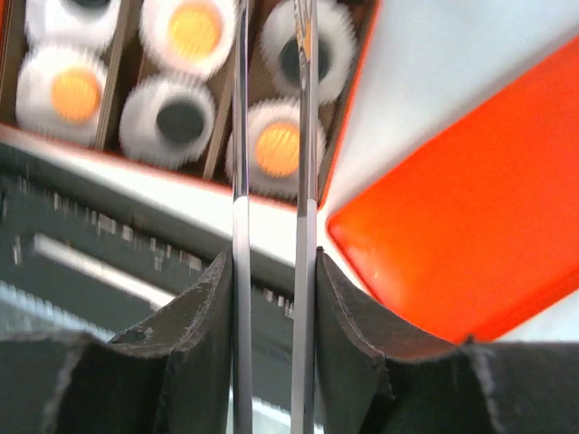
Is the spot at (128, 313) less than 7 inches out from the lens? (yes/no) no
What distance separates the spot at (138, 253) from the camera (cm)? 41.1 centimeters
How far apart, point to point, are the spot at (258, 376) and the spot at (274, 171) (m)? 0.224 meters
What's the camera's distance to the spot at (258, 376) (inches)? 16.7 inches
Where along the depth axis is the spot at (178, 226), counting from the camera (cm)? 40.7 centimeters
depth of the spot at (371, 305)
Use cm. 9.4 centimeters
